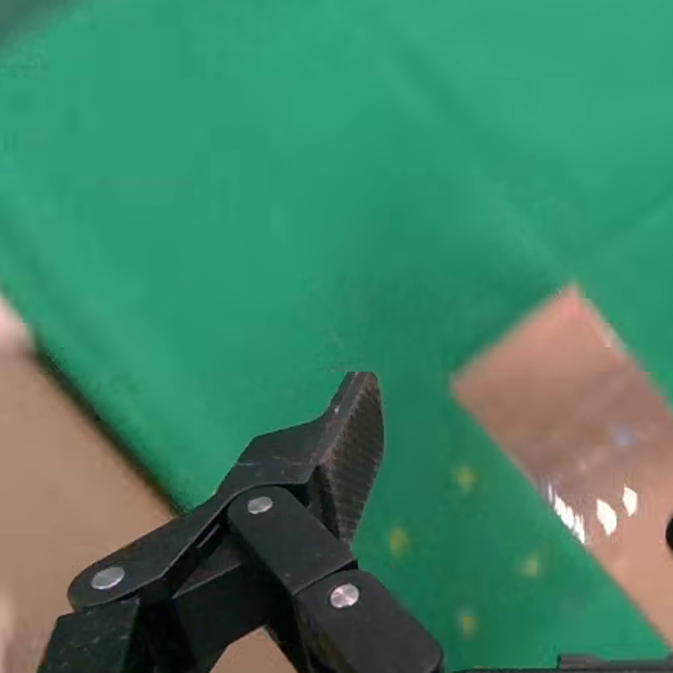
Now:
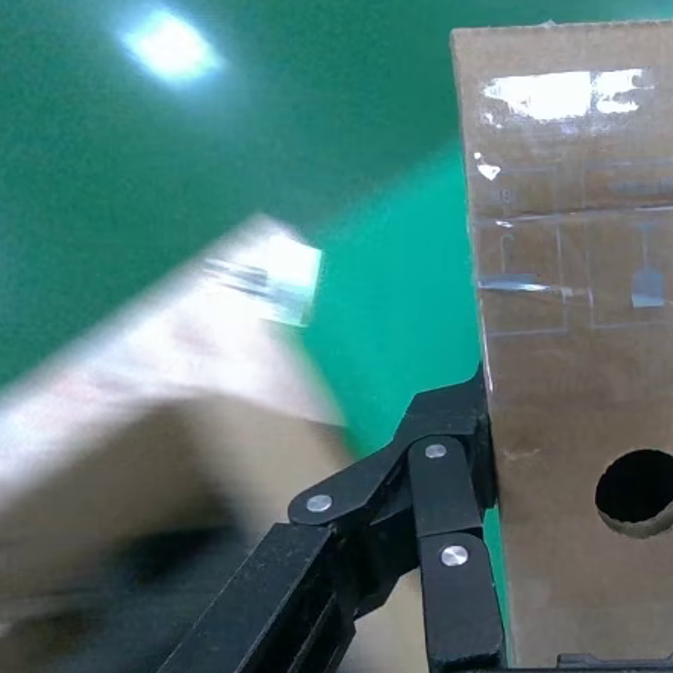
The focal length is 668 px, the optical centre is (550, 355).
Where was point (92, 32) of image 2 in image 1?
out of view
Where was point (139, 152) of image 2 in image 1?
out of view
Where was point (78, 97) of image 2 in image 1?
out of view
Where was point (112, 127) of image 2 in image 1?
out of view
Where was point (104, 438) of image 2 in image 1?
out of view
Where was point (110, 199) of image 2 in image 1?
out of view
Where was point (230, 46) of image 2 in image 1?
out of view
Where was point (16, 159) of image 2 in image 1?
out of view
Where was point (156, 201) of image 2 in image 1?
out of view
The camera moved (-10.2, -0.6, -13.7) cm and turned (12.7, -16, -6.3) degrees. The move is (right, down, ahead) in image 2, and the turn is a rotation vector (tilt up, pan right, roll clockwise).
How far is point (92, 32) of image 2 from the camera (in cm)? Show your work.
In image 1: out of view, so can't triangulate
Depth ≈ 69.0 cm
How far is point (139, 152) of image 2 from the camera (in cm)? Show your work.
In image 1: out of view, so can't triangulate
Depth ≈ 67.5 cm
